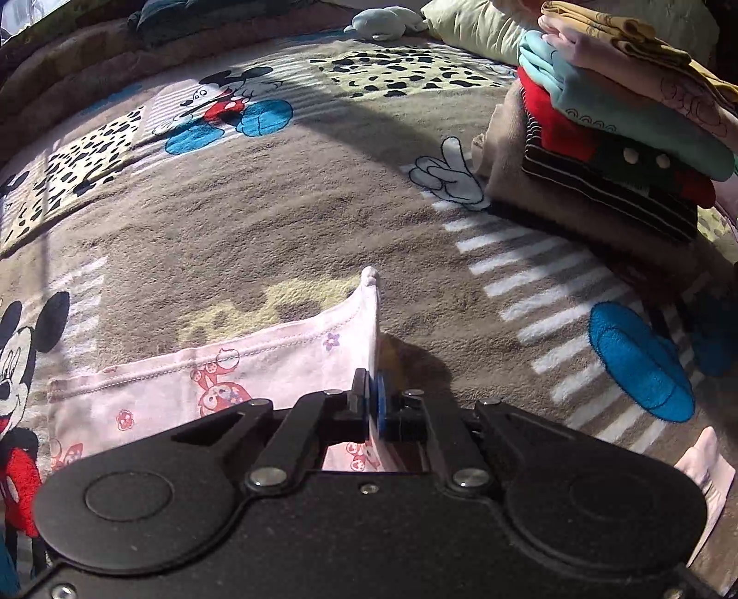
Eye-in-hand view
[request] How far is the surface at [493, 437] from me, looking through this camera, in centimeters?
[reply] I'd say 7.6cm.
[request] Tell me the distance from the camera to the surface at [244, 191]. Answer in centimeters.
[reply] Looks like 30.0cm.
[request] How far off is the surface at [551, 429] from the surface at [301, 229], in centimeters?
[reply] I get 23.8cm.
[request] What's the depth to the surface at [561, 186], in centimeters?
[reply] That's 25.2cm.
[request] In the actual world, the surface at [187, 120] is how far from the surface at [493, 437], in centimeters?
[reply] Close to 53.9cm.
[request] Now determine: the surface at [187, 120] or the surface at [301, 229], which is farther from the camera?
[reply] It would be the surface at [187, 120].
